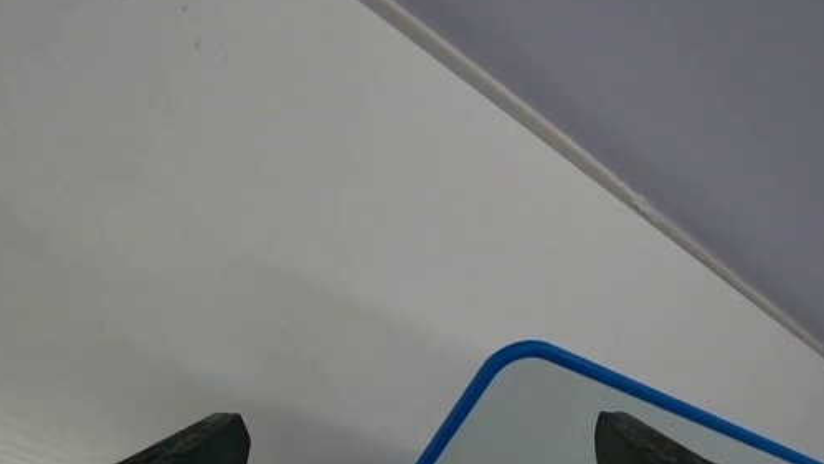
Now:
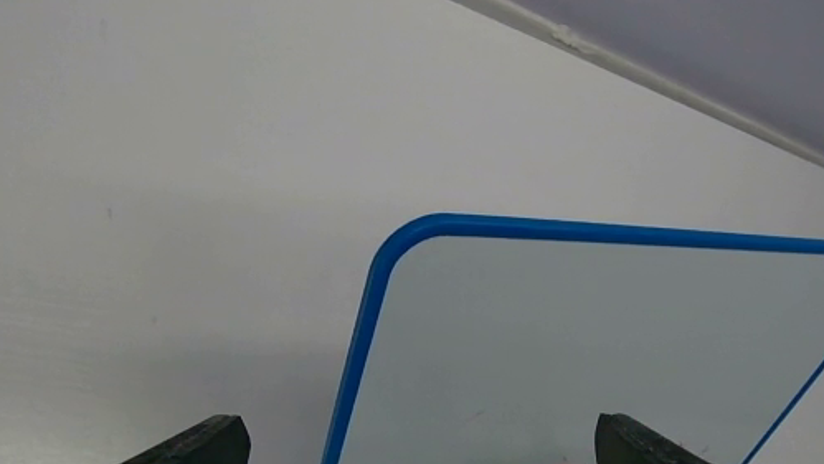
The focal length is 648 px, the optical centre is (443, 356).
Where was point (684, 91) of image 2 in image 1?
[729, 273]
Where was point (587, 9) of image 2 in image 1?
[664, 188]
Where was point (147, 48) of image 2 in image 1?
[329, 128]
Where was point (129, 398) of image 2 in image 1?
[246, 386]
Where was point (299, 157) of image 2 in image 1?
[419, 239]
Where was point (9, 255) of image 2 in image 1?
[190, 249]
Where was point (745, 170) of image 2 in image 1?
[770, 352]
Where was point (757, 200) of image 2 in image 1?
[776, 379]
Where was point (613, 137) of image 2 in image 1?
[665, 294]
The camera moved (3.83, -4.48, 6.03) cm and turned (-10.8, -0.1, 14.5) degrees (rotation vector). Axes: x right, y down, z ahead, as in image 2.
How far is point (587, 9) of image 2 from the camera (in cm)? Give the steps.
Match in image 1: (664, 188)
Lens distortion: small
Without the rotation = (664, 188) rotated by (10.8, 0.1, -14.5) degrees = (614, -6)
Disparity in x = 614 − 587 = 27 px
Pixels from centre = 614 − 443 = 171 px
Depth = (focal length × move right − pixels from centre × move ahead) ÷ disparity = (648 × 3.83 − 171 × 6.03) ÷ 27 = (2481.84 − 1031.13) ÷ 27 = 1450.71 ÷ 27 = 53.7 cm
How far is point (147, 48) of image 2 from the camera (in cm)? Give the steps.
Match in image 1: (329, 128)
Lens distortion: small
Without the rotation = (329, 128) rotated by (10.8, 0.1, -14.5) degrees = (246, 21)
Disparity in x = 246 − 147 = 99 px
Pixels from centre = 246 − 443 = -197 px
Depth = (focal length × move right − pixels from centre × move ahead) ÷ disparity = (648 × 3.83 − (-197) × 6.03) ÷ 99 = (2481.84 − (-1187.91)) ÷ 99 = 3669.75 ÷ 99 = 37.1 cm
